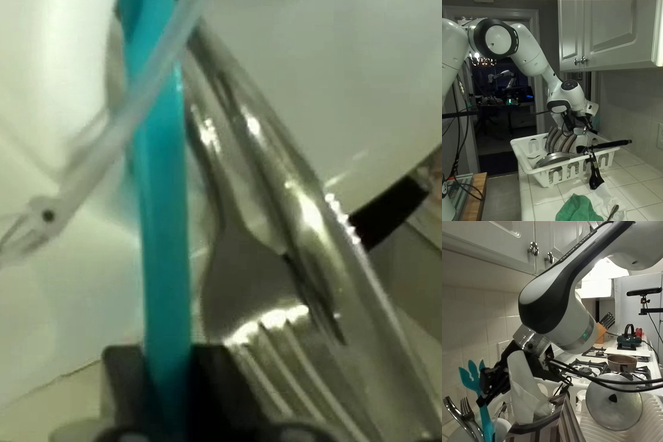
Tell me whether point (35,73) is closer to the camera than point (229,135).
yes
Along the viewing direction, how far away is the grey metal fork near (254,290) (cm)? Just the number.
19.0
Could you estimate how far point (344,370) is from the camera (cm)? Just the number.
19.4
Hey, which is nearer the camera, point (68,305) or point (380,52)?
point (68,305)
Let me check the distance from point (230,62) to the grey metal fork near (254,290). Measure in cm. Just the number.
4.9
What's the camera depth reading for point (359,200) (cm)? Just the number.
21.9
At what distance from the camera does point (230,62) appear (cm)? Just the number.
19.5
